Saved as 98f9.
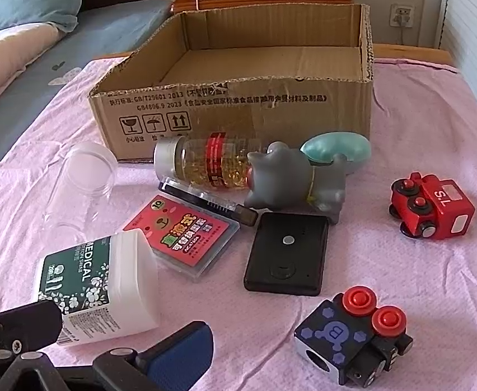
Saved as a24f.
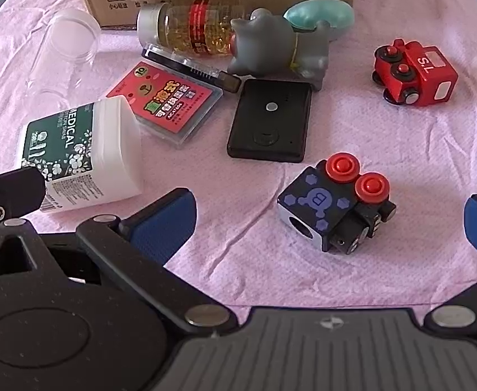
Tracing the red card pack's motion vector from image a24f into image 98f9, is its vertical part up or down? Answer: down
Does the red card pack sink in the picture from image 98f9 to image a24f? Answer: no
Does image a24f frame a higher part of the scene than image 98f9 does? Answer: no
